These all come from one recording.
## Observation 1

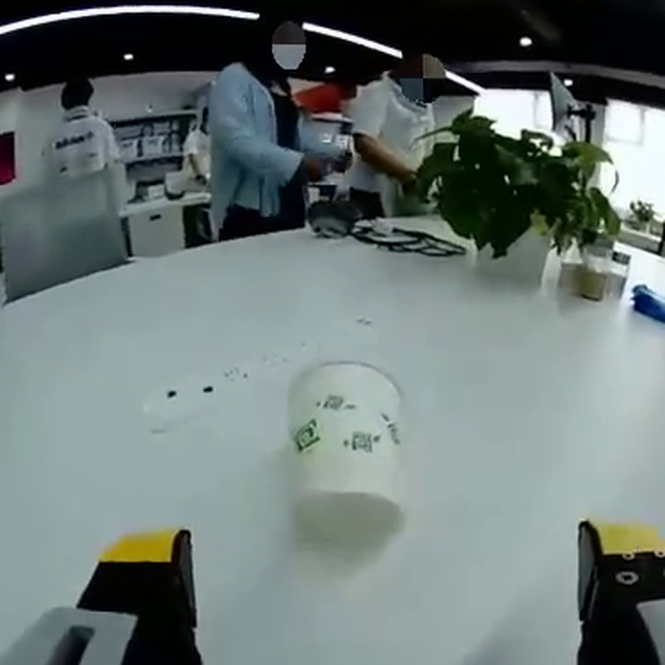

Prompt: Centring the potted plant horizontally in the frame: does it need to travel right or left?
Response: left

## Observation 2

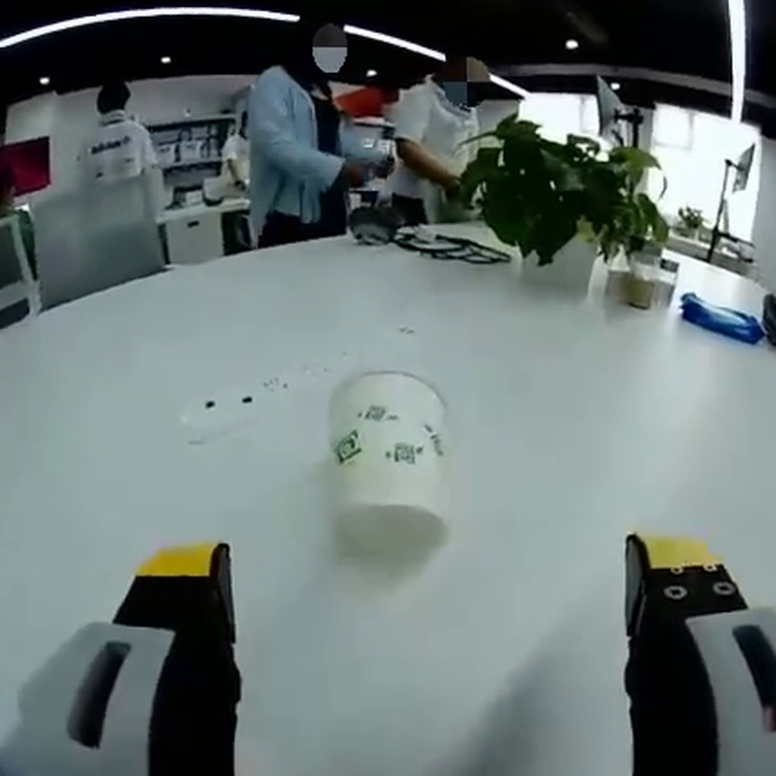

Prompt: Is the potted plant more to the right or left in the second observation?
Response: right

